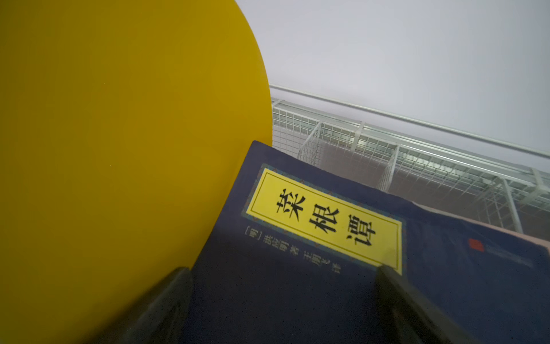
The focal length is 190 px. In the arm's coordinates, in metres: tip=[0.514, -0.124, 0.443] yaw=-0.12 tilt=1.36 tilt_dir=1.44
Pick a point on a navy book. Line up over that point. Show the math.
Navy book: pixel (327, 226)
Spot straight below the gripper: (276, 285)
Error right in the image ≈ 0.029 m
Error up in the image ≈ 0.026 m
Image right, in the arm's axes = (cos(yaw), sin(yaw)) = (cos(-0.12), sin(-0.12)) = (0.993, -0.120)
Image up, in the arm's axes = (-sin(yaw), cos(yaw)) = (0.120, 0.993)
Move = error right × image right + error up × image up = 0.029 × (0.993, -0.120) + 0.026 × (0.120, 0.993) = (0.032, 0.022) m
New position = tip + move = (0.514, -0.124) + (0.032, 0.022) = (0.546, -0.102) m
Length of the move = √(0.032² + 0.022²) = 0.039 m
Already lined up (within 0.02 m)? 0.039 ≥ 0.02, so no
